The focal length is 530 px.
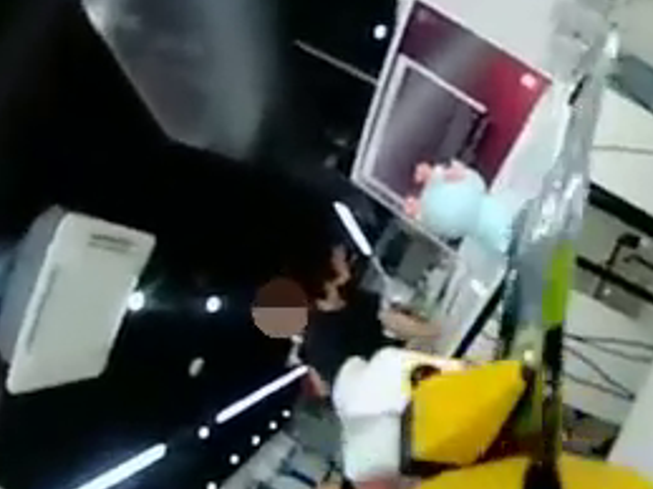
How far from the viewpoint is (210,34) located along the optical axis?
0.656 metres

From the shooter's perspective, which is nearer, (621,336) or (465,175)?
(465,175)

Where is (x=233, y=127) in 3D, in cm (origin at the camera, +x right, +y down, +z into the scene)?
(-17.8, -20.2, 93.3)

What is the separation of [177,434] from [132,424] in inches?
37.15

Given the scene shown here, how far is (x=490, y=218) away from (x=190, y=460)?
5.895 m

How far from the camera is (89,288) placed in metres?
2.709

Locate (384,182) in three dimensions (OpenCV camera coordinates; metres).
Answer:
(0.094, -0.100, 0.856)

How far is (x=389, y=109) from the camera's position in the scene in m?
0.768

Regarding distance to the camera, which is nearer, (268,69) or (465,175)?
(465,175)

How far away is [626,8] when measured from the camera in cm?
293.0

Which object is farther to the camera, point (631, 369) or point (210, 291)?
point (210, 291)

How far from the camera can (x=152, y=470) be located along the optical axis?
508.0 cm

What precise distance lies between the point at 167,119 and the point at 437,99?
58.1cm

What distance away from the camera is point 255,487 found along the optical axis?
553.7 cm

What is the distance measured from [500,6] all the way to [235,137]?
4.057 meters

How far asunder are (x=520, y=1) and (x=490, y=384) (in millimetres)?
4804

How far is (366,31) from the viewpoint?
478.8cm

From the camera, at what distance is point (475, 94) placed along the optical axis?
651 millimetres

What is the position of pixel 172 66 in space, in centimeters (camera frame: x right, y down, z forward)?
(-26.2, -26.5, 78.4)

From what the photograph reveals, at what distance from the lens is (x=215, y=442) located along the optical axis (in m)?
5.827

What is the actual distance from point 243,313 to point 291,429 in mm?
1662

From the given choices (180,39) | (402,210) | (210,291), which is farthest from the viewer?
(210,291)

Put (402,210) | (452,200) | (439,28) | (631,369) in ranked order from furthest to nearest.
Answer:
1. (631,369)
2. (402,210)
3. (439,28)
4. (452,200)
